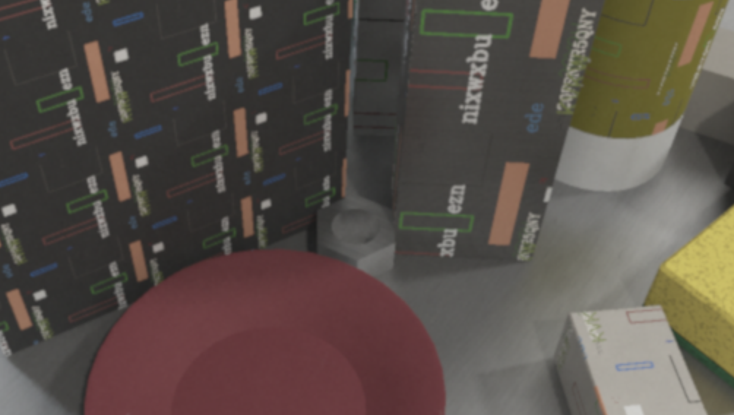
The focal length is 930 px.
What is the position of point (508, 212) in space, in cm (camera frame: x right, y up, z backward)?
(6.9, -0.3, -45.7)

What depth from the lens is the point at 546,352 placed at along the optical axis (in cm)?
44.6

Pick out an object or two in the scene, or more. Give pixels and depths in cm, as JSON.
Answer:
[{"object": "nut", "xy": [357, 224], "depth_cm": 48.5}, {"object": "plate", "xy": [265, 406], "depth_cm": 41.5}]

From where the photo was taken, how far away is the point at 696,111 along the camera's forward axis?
1.795 ft

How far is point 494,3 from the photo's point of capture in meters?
0.367

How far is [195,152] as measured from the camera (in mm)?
408

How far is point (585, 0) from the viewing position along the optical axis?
1.198 feet

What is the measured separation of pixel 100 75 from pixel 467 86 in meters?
0.152

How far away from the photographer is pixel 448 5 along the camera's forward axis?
36.8 centimetres

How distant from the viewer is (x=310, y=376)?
42.7cm

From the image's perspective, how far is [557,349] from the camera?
43.6 centimetres

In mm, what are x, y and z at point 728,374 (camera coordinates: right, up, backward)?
(169, -78, -436)
